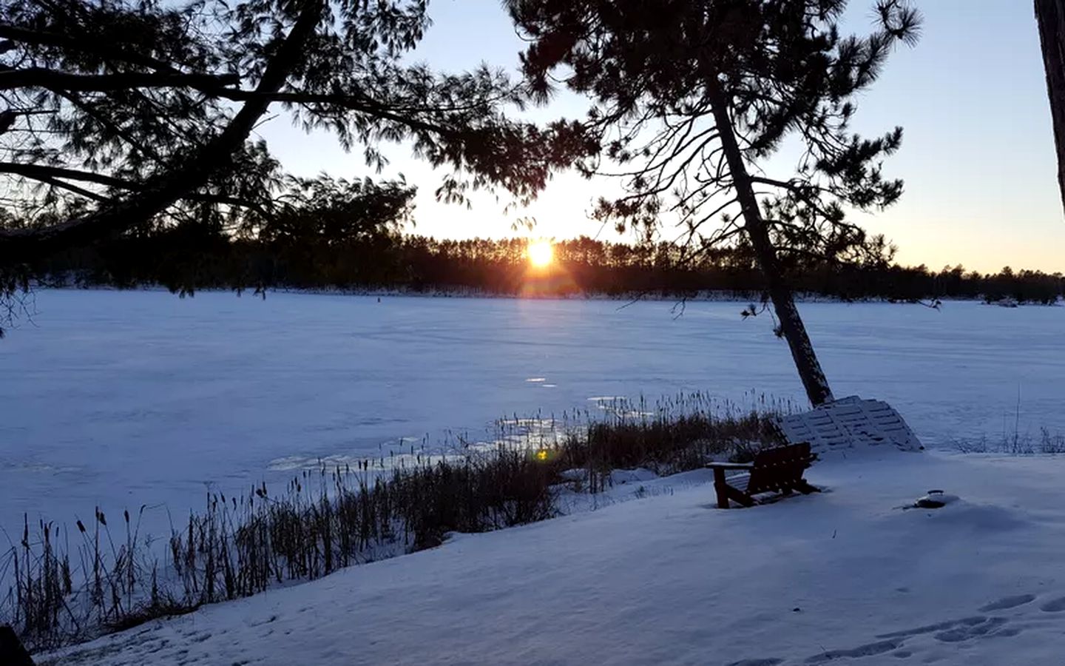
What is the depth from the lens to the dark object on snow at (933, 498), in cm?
537.5
